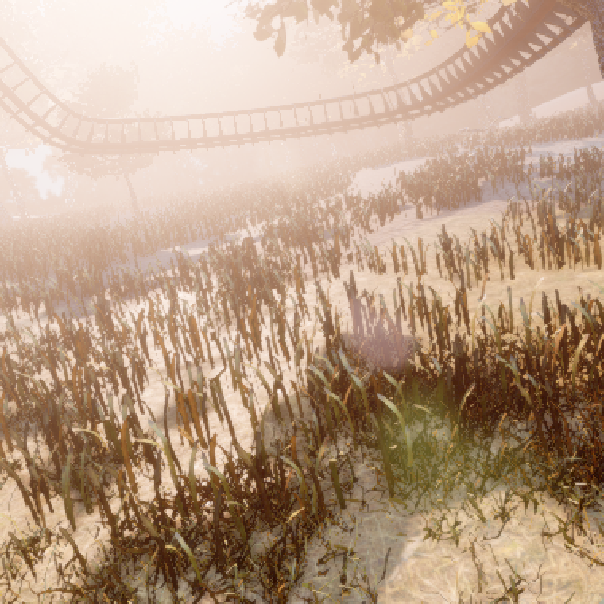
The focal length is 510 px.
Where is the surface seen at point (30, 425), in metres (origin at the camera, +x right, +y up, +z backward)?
(-5.17, -2.26, -10.39)

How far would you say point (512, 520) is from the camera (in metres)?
5.94

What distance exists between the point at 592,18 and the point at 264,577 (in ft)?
45.9

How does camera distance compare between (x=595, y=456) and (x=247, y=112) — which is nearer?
(x=595, y=456)

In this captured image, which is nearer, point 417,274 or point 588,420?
point 588,420

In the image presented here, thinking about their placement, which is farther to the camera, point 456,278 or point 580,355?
point 456,278

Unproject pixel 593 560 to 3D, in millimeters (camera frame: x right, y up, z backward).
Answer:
(2825, -2440, -5155)

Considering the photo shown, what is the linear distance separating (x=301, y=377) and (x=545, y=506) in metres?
4.39

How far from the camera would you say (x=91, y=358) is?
12977mm

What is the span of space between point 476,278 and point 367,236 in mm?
7187

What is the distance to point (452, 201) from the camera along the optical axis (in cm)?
2149

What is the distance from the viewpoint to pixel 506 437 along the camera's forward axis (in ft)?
23.2

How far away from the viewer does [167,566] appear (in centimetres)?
575

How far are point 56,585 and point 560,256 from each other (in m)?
11.2

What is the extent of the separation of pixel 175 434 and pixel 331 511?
345cm

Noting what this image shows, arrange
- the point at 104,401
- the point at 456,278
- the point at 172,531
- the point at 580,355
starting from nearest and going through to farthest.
the point at 172,531 < the point at 580,355 < the point at 104,401 < the point at 456,278

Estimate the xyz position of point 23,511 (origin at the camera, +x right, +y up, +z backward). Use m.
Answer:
(-3.96, -2.90, -7.90)

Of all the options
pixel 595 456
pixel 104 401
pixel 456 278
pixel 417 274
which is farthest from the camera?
pixel 417 274

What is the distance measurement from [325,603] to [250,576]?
0.90m

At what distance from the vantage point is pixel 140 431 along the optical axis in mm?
7556

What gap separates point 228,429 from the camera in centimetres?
864

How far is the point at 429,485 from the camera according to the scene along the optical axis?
654 cm

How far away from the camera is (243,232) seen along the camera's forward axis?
25.2 m
